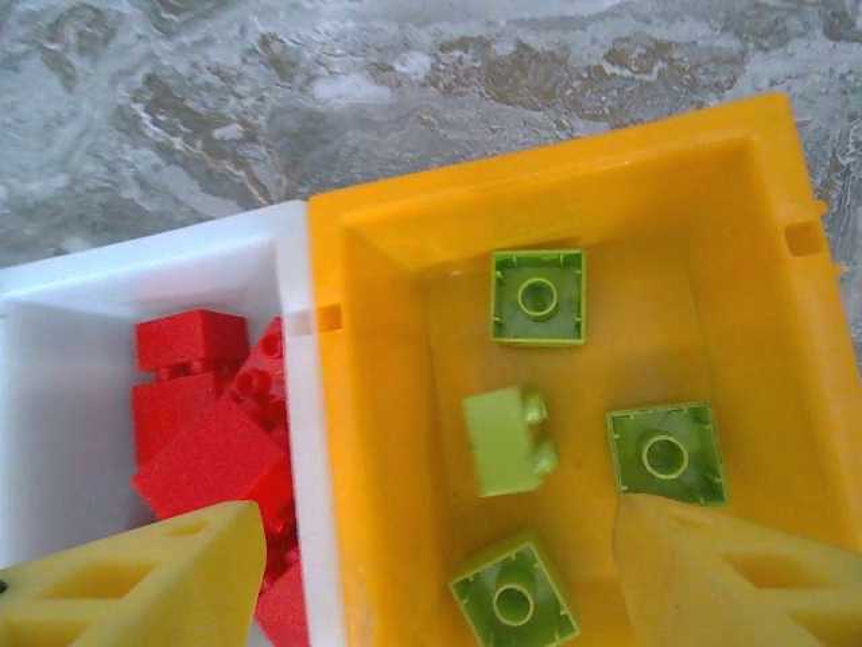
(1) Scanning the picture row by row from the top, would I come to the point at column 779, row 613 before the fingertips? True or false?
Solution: False.
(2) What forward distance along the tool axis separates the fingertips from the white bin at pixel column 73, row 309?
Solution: Depth-wise, along the approach, the white bin at pixel column 73, row 309 lies in front of the fingers by 10.3cm.
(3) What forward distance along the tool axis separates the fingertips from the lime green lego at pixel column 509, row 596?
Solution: Depth-wise, along the approach, the lime green lego at pixel column 509, row 596 lies in front of the fingers by 4.8cm.
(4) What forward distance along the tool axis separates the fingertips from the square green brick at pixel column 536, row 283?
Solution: Depth-wise, along the approach, the square green brick at pixel column 536, row 283 lies in front of the fingers by 10.0cm.
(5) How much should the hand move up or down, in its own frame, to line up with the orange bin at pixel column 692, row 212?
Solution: The gripper's vertical error to the orange bin at pixel column 692, row 212, expressed in its own frame, is 3.4cm up.
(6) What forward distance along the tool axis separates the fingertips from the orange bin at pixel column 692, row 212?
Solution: Depth-wise, along the approach, the orange bin at pixel column 692, row 212 lies in front of the fingers by 9.0cm.
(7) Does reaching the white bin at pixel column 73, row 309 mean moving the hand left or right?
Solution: The white bin at pixel column 73, row 309 lies to the gripper's left.
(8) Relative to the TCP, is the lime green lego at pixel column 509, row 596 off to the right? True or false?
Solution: True.
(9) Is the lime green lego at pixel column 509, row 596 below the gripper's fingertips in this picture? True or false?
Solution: True.
